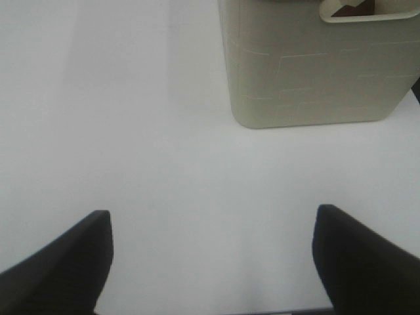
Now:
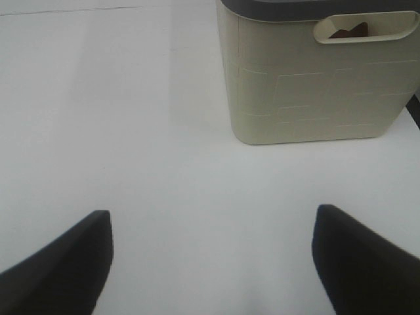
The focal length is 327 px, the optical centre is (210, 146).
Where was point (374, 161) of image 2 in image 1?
[377, 145]
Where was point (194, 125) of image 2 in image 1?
[193, 108]
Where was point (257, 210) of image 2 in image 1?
[257, 195]
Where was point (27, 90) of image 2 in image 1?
[21, 72]
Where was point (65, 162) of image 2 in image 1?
[61, 146]
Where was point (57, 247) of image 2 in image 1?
on the gripper
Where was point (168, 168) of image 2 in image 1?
[167, 152]
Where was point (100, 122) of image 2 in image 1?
[97, 105]
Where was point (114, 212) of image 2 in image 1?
[112, 197]
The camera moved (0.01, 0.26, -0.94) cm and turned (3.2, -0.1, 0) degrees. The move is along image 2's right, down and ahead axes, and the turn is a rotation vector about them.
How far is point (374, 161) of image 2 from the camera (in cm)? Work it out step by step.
In image 1: (377, 145)
Lens distortion: small
With the camera's turn undone = (377, 145) rotated by (-3.2, 0.1, 0) degrees = (378, 163)
Disparity in x = 378 - 374 = 4 px, too small to triangulate
Depth by eye ≈ 42.0 cm
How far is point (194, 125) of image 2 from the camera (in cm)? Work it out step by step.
In image 1: (193, 108)
Lens distortion: small
With the camera's turn undone = (193, 108) rotated by (-3.2, 0.1, 0) degrees = (194, 126)
Disparity in y = 126 - 125 = 1 px, too small to triangulate
Depth by eye ≈ 46.5 cm
